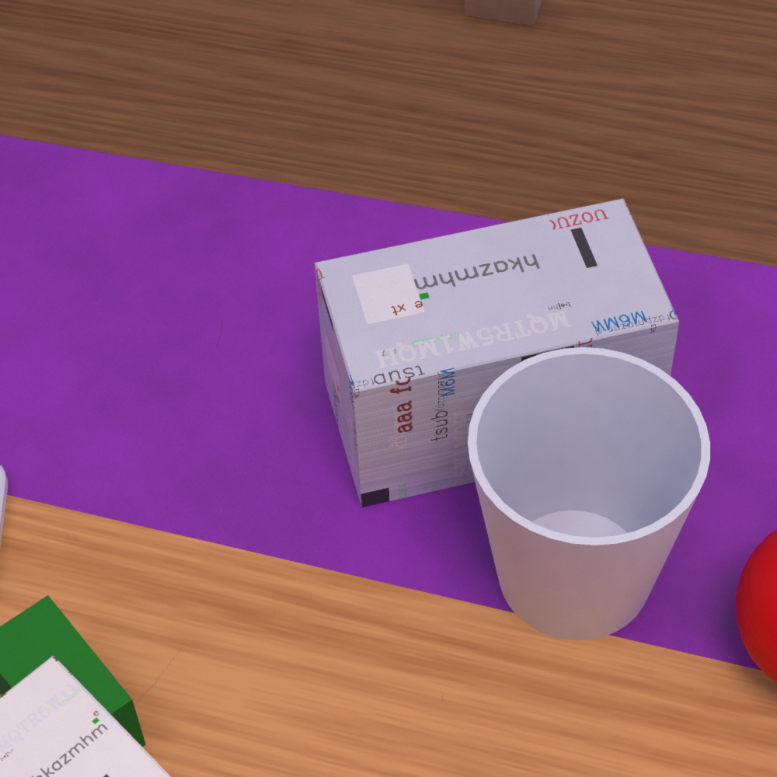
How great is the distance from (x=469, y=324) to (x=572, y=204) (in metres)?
1.191

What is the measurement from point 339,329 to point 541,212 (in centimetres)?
118.7

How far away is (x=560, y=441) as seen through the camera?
682 mm

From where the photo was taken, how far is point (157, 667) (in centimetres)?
67.8

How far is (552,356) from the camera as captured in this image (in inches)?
25.60

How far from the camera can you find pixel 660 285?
0.683m

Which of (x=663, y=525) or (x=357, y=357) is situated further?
(x=357, y=357)

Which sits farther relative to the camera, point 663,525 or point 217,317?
point 217,317

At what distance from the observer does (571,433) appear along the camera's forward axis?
67.9 centimetres

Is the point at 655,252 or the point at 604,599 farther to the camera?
the point at 655,252

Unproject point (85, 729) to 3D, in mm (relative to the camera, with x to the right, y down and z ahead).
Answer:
(-80, 89, 477)

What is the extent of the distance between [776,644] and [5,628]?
271mm

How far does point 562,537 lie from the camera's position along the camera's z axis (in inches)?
23.80

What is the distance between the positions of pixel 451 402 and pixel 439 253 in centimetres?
6.0

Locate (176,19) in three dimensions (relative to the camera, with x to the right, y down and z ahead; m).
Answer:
(-0.236, -0.411, 2.026)

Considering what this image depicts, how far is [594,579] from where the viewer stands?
0.628m

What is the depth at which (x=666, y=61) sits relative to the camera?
196.5 centimetres
